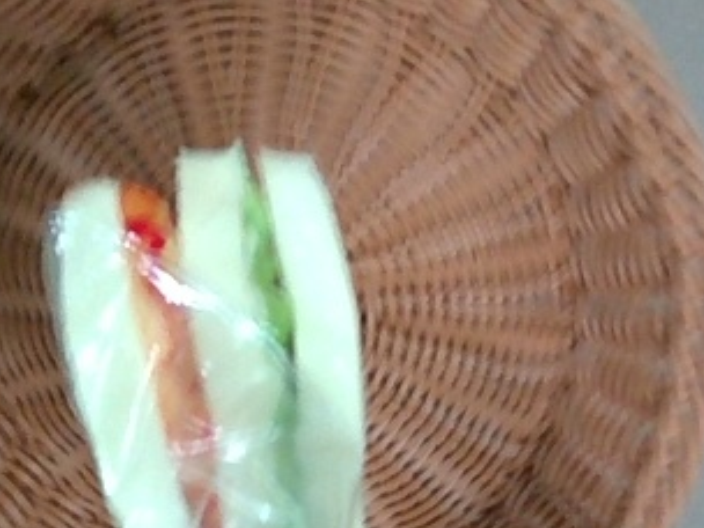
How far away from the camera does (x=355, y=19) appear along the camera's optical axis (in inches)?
11.62

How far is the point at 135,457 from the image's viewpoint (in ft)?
0.429

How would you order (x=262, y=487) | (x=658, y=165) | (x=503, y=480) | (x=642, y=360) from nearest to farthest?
(x=262, y=487), (x=658, y=165), (x=642, y=360), (x=503, y=480)

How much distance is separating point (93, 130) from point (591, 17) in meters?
0.167

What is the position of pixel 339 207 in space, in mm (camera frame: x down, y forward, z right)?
(-19, 306, -4)

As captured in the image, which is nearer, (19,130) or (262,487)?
(262,487)

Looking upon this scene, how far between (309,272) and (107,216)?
32mm

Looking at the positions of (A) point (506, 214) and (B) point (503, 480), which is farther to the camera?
(B) point (503, 480)

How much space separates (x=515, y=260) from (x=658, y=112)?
0.240 feet

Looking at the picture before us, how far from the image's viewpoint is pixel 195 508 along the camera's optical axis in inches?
5.08

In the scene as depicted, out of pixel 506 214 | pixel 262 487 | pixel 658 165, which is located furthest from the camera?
pixel 506 214

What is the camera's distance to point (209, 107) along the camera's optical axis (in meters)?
0.305

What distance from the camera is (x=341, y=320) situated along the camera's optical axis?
0.142 metres

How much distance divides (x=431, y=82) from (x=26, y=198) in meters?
0.146

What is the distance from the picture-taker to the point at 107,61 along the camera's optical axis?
1.000 ft

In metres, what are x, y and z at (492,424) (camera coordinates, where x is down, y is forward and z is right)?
(0.057, 0.313, 0.049)

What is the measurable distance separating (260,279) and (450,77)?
17.1 centimetres

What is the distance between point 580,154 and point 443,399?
0.316 ft

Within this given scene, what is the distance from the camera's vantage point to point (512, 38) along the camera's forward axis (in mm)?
269

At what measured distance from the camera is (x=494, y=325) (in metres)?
0.306

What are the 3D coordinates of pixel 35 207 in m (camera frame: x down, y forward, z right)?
(-0.020, 0.317, -0.110)

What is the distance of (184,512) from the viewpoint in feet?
0.422

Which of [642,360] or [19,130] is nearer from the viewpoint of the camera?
[642,360]
